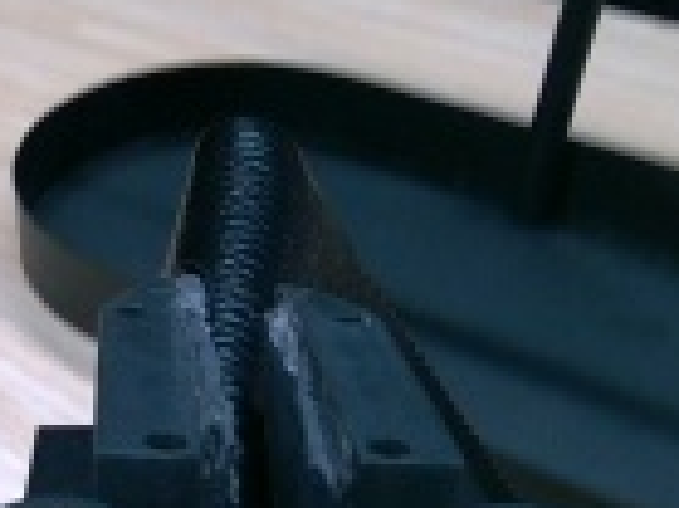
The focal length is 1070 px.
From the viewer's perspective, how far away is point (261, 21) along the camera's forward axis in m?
0.54

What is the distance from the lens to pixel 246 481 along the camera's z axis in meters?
0.10

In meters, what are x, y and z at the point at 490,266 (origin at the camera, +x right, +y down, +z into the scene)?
(0.047, 0.005, 0.360)

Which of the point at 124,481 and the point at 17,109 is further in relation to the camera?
the point at 17,109

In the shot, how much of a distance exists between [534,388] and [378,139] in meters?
0.14

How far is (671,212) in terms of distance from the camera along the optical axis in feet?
1.21

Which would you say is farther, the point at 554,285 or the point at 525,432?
the point at 554,285

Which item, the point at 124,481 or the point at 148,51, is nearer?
the point at 124,481

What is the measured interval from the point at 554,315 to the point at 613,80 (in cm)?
20.0

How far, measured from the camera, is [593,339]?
0.33m

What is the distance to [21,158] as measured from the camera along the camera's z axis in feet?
1.13

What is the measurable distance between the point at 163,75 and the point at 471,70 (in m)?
0.16

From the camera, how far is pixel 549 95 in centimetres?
35.8

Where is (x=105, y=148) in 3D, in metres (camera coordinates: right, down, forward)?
(-0.089, -0.040, 0.399)

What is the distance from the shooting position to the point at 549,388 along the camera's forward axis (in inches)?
12.20

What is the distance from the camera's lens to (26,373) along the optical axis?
29.4 centimetres
